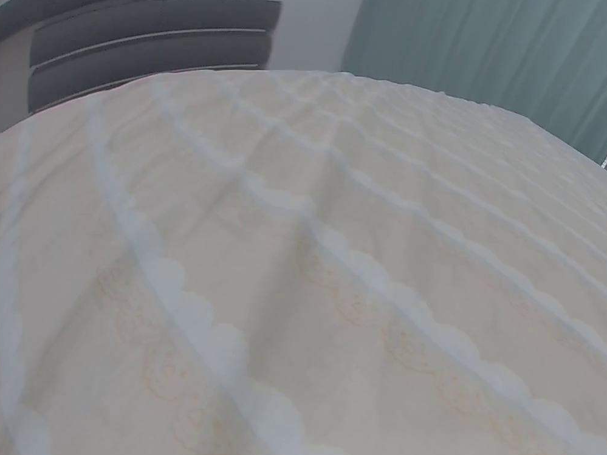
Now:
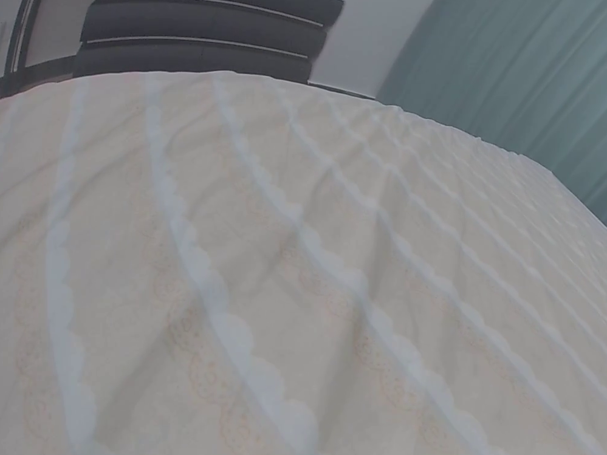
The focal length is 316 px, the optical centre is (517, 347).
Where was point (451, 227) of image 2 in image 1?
[417, 159]
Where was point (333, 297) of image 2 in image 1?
[277, 224]
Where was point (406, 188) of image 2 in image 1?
[364, 132]
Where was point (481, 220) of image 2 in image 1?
[452, 153]
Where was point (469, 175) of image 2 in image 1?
[435, 120]
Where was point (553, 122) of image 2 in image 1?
[520, 70]
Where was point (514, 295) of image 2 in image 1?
[499, 213]
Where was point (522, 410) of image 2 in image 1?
[523, 321]
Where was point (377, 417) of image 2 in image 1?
[329, 337]
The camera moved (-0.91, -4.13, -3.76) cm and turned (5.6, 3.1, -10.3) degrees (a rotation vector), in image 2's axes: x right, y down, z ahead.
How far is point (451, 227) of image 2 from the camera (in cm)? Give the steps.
Same point in image 1: (417, 159)
Lens distortion: too large to triangulate
Depth: about 31.8 cm
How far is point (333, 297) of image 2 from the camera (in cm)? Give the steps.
Same point in image 1: (277, 224)
Lens distortion: too large to triangulate
Depth: about 16.8 cm
